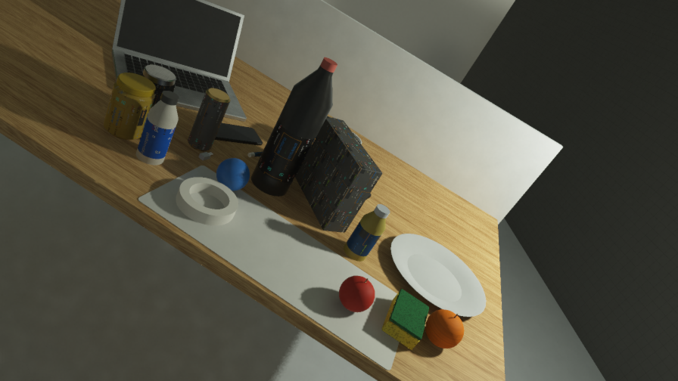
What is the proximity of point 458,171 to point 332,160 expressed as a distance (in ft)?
2.164

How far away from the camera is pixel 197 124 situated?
3.224 ft

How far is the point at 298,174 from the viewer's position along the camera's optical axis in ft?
3.641

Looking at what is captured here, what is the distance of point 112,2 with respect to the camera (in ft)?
4.782

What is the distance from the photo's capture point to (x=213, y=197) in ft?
2.960

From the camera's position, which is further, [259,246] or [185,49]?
[185,49]

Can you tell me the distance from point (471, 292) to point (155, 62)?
99.8cm

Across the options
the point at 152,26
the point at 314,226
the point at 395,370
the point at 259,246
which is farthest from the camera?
the point at 152,26

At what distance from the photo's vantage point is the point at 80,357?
4.375 feet

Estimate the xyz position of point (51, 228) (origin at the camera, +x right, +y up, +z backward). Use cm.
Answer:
(-102.7, -13.6, -164.2)

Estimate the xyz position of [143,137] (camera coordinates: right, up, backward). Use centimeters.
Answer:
(-37.0, 9.9, -87.1)

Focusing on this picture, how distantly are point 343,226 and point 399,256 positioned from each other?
0.484 feet

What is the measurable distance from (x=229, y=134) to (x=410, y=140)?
2.124ft

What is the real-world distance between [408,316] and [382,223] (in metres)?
0.190

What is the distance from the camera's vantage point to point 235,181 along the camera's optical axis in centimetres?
91.1

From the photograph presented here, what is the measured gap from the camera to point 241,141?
112.6 centimetres

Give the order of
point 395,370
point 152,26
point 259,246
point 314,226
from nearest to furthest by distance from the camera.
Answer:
point 395,370 < point 259,246 < point 314,226 < point 152,26

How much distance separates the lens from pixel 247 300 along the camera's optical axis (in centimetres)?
180.8

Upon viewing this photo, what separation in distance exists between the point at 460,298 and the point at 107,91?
0.915 m

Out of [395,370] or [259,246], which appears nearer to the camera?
[395,370]

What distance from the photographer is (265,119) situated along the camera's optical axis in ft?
4.280

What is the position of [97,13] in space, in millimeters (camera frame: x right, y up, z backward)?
(-700, 513, -1337)

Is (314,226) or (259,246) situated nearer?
(259,246)
